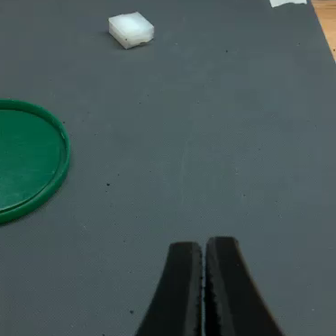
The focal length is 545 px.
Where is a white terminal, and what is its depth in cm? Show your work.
Pixel: (131, 28)
Edges: (111, 35), (151, 24)
Size in pixels = √((151 - 111)² + (35 - 24)²) = 41 px
Physical size ≈ 2.9 cm
Depth = focal length · physical size / size in pixels = 545 · 2.9 / 41 = 38.5 cm
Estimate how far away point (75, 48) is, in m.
0.37
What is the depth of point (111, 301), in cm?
24.7
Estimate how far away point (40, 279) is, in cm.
25.3
